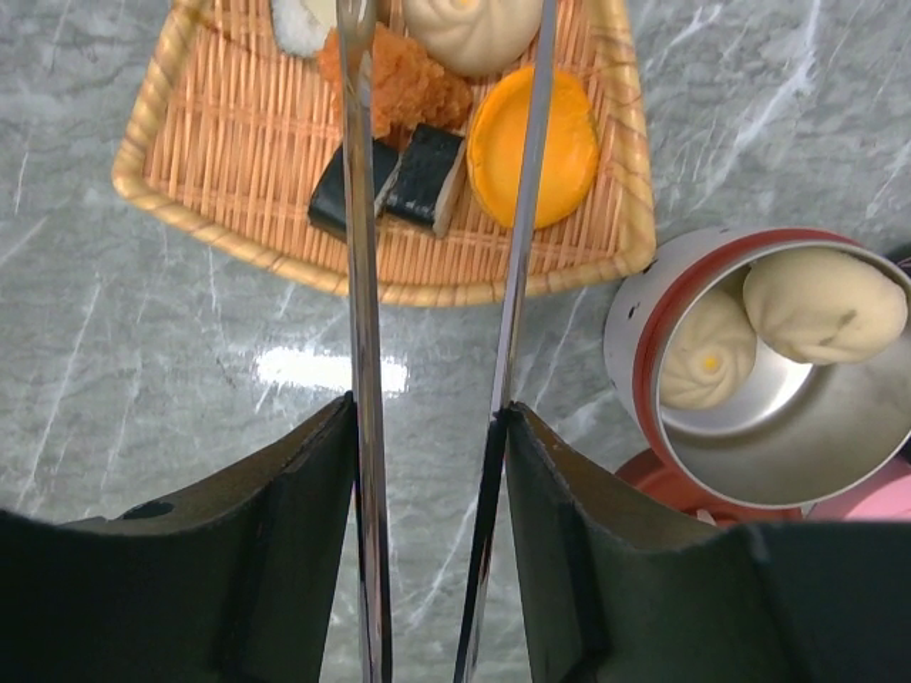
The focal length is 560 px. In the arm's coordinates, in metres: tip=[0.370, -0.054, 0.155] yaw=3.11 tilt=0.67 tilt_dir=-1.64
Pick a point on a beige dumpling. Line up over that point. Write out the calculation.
Beige dumpling: pixel (470, 27)
Spot straight below the gripper: (437, 319)
Error right in the picture ≈ 0.014 m
Error up in the picture ≈ 0.124 m
Picture right, in the arm's axes = (cos(yaw), sin(yaw)) = (cos(3.11), sin(3.11)) = (-1.000, 0.032)
Picture up, in the arm's axes = (-sin(yaw), cos(yaw)) = (-0.032, -1.000)
Move = error right × picture right + error up × picture up = 0.014 × (-1.000, 0.032) + 0.124 × (-0.032, -1.000) = (-0.018, -0.124) m
Target = tip + move = (0.370, -0.054) + (-0.018, -0.124) = (0.352, -0.178) m
Distance to move = √((-0.018)² + (-0.124)²) = 0.125 m
Already lined up (within 0.02 m)? 0.125 ≥ 0.02, so no
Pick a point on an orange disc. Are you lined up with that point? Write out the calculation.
Orange disc: pixel (570, 145)
Spot straight below the gripper: (437, 319)
Error right in the picture ≈ 0.056 m
Error up in the picture ≈ 0.081 m
Picture right, in the arm's axes = (cos(yaw), sin(yaw)) = (cos(3.11), sin(3.11)) = (-1.000, 0.032)
Picture up, in the arm's axes = (-sin(yaw), cos(yaw)) = (-0.032, -1.000)
Move = error right × picture right + error up × picture up = 0.056 × (-1.000, 0.032) + 0.081 × (-0.032, -1.000) = (-0.059, -0.079) m
Target = tip + move = (0.370, -0.054) + (-0.059, -0.079) = (0.311, -0.133) m
Distance to move = √((-0.059)² + (-0.079)²) = 0.099 m
Lined up (within 0.02 m)? 0.099 ≥ 0.02, so no
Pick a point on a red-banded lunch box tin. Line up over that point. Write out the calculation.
Red-banded lunch box tin: pixel (634, 335)
Spot straight below the gripper: (437, 319)
Error right in the picture ≈ 0.084 m
Error up in the picture ≈ 0.004 m
Picture right, in the arm's axes = (cos(yaw), sin(yaw)) = (cos(3.11), sin(3.11)) = (-1.000, 0.032)
Picture up, in the arm's axes = (-sin(yaw), cos(yaw)) = (-0.032, -1.000)
Move = error right × picture right + error up × picture up = 0.084 × (-1.000, 0.032) + 0.004 × (-0.032, -1.000) = (-0.084, -0.001) m
Target = tip + move = (0.370, -0.054) + (-0.084, -0.001) = (0.286, -0.055) m
Distance to move = √((-0.084)² + (-0.001)²) = 0.084 m
Already lined up (within 0.02 m)? 0.084 ≥ 0.02, so no
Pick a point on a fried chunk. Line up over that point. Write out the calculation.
Fried chunk: pixel (407, 78)
Spot straight below the gripper: (437, 319)
Error right in the picture ≈ -0.010 m
Error up in the picture ≈ 0.104 m
Picture right, in the arm's axes = (cos(yaw), sin(yaw)) = (cos(3.11), sin(3.11)) = (-1.000, 0.032)
Picture up, in the arm's axes = (-sin(yaw), cos(yaw)) = (-0.032, -1.000)
Move = error right × picture right + error up × picture up = -0.010 × (-1.000, 0.032) + 0.104 × (-0.032, -1.000) = (0.007, -0.104) m
Target = tip + move = (0.370, -0.054) + (0.007, -0.104) = (0.377, -0.158) m
Distance to move = √(0.007² + (-0.104)²) = 0.104 m
Already lined up (within 0.02 m)? 0.104 ≥ 0.02, so no
